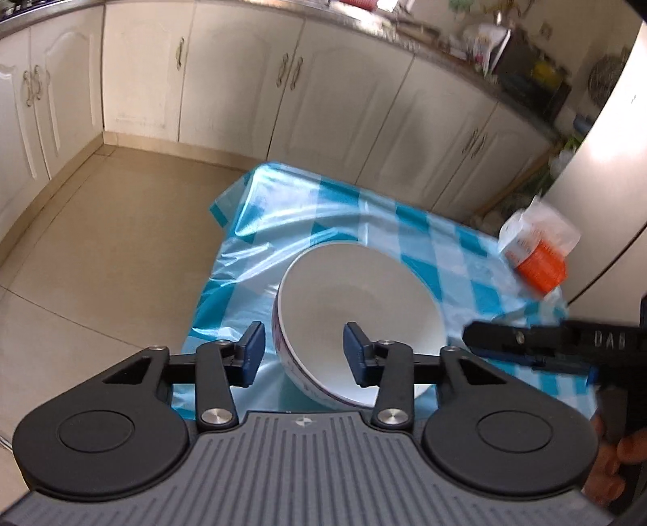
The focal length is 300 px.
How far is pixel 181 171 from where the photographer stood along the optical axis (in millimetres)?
1121

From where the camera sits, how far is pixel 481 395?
0.062m

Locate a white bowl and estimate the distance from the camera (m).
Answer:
(364, 299), 0.207 m

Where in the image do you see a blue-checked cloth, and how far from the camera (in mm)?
(324, 218), 339 mm

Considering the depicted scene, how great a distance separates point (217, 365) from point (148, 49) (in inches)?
47.44

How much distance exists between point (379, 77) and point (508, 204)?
30.86 inches

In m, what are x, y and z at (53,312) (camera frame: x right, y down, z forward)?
(-0.724, 0.157, 0.623)

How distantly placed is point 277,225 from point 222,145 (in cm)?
97.1

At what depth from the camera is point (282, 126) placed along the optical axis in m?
1.065

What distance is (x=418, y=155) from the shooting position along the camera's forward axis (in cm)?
111.4

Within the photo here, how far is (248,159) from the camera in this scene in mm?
1178

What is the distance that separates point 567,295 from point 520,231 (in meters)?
0.516

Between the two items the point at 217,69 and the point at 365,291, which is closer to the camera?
the point at 365,291

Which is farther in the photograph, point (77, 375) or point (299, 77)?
point (299, 77)

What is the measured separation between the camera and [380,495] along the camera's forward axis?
3.8 centimetres

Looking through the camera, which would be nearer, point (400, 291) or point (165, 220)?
point (400, 291)

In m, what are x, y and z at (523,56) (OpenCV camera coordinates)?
(0.909, -0.846, 0.815)

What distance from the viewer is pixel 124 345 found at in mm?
662

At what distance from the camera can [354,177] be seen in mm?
1223

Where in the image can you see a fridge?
[606,182]

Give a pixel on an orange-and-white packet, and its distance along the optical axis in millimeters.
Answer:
[537, 251], 367 millimeters
